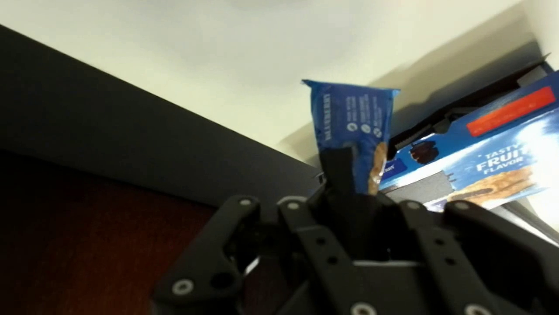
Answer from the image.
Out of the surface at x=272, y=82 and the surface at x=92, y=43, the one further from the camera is the surface at x=272, y=82.
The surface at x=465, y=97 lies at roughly 272 mm from the camera.
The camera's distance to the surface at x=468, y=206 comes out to 122 mm.
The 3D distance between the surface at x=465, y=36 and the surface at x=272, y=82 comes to 138 mm.
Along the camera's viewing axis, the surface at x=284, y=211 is 119 mm out.
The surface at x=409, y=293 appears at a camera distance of 85 mm.
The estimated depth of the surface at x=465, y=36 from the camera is 222 mm.
